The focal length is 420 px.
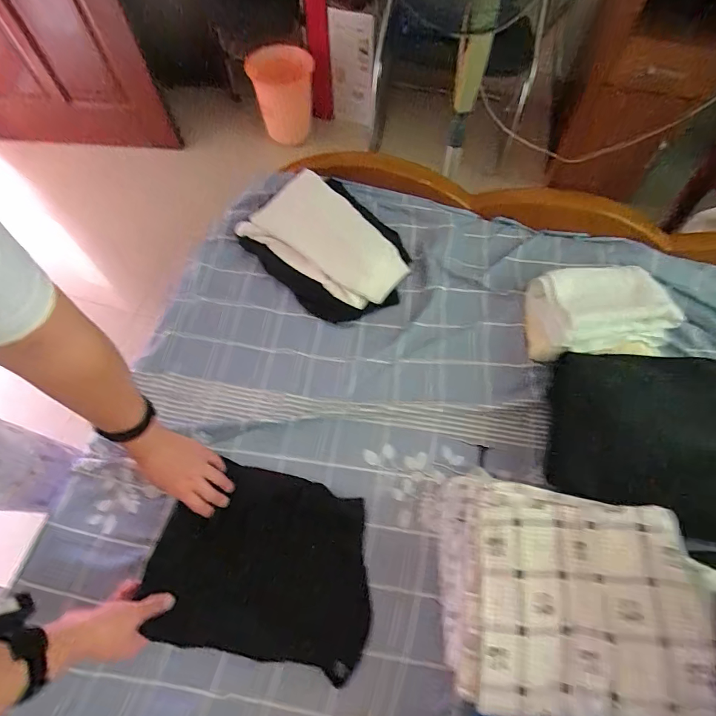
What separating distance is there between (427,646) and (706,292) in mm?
869

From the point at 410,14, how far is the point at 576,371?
44.96 inches

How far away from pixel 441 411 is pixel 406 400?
0.07 meters

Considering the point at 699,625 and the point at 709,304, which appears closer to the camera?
the point at 699,625

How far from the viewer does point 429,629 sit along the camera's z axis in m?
0.62

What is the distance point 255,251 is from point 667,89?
1.63 metres

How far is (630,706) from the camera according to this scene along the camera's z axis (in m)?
0.47

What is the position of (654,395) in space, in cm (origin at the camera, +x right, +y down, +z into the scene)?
(50.8, 6.4, 71.5)

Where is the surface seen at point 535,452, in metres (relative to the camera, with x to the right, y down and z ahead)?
(0.313, 0.168, 0.738)

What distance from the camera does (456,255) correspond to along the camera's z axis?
0.90 meters

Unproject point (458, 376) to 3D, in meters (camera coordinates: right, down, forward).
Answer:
(0.192, 0.035, 0.799)

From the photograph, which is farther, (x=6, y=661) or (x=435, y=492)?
(x=435, y=492)

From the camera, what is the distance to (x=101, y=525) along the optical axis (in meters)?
0.69

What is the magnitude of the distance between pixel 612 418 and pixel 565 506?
23.2cm

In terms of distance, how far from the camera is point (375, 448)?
2.441 ft

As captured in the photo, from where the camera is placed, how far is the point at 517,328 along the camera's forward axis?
83.5 cm

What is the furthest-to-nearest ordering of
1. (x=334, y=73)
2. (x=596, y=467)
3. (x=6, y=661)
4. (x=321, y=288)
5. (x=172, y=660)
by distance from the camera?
(x=334, y=73)
(x=321, y=288)
(x=596, y=467)
(x=172, y=660)
(x=6, y=661)

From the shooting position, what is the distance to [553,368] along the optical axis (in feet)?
2.58

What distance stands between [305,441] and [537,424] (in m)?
0.42

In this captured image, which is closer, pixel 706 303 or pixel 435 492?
pixel 435 492

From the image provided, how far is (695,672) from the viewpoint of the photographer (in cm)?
46.8

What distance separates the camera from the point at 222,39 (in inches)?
67.13

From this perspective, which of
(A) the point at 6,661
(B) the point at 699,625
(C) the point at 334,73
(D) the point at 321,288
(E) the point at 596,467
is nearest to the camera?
(A) the point at 6,661
